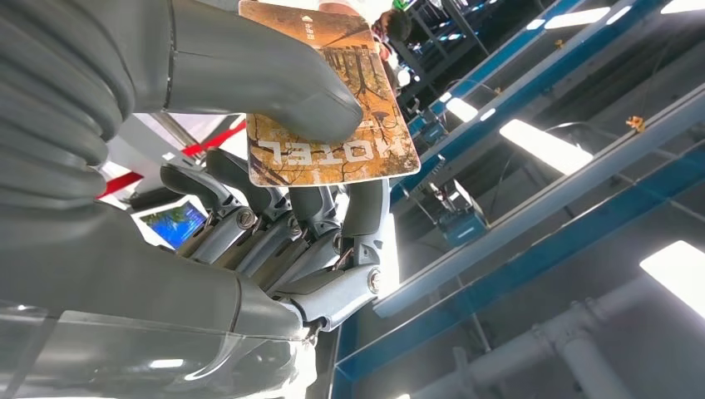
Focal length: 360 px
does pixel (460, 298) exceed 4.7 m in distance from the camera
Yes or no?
No
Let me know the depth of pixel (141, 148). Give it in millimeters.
Approximately 1324 mm.
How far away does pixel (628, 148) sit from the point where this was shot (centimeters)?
195.3 cm.
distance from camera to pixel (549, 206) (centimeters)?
Estimated at 216.0 cm.
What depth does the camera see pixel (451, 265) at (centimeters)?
It's 237.9 cm away.
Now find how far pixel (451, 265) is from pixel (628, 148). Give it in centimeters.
About 119.9 cm apart.
